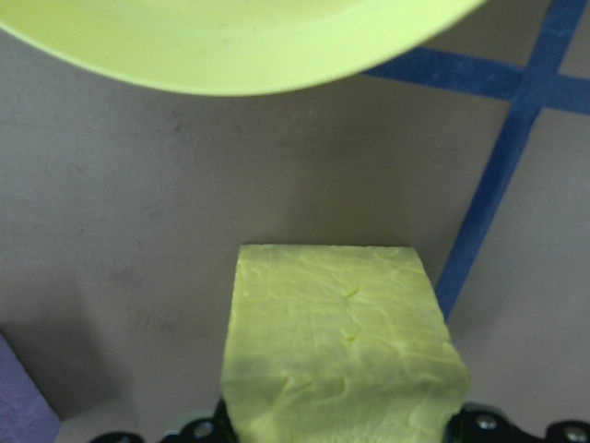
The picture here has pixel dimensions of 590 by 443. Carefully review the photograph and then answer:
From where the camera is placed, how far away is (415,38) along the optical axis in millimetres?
104

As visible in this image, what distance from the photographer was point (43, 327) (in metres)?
0.171

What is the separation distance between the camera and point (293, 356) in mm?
110

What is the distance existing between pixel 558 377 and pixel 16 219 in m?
0.233

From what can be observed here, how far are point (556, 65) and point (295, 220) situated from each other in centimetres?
9.4

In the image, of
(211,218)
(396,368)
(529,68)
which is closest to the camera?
(396,368)

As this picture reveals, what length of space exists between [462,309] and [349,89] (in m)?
0.101

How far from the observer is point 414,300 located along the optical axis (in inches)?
5.12

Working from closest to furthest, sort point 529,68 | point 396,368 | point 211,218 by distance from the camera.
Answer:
point 396,368, point 529,68, point 211,218

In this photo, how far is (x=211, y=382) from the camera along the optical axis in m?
0.189

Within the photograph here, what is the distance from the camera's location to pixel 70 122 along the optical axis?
0.433 feet

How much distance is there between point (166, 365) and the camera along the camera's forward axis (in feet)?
0.601

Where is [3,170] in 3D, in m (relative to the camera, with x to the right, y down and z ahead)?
(-0.097, -0.017, 0.139)

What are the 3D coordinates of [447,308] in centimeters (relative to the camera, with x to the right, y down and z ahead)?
(6.0, 3.5, 17.2)

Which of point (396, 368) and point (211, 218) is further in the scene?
point (211, 218)

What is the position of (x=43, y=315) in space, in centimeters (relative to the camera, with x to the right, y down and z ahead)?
(-10.1, 3.7, 16.8)

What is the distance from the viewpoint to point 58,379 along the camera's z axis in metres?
0.186

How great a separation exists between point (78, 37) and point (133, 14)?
0.015m

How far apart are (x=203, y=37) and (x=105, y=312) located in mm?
114

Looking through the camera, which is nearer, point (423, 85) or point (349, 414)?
point (349, 414)

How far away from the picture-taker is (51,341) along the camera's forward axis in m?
0.175

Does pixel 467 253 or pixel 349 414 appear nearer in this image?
pixel 349 414

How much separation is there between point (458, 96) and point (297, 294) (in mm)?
78
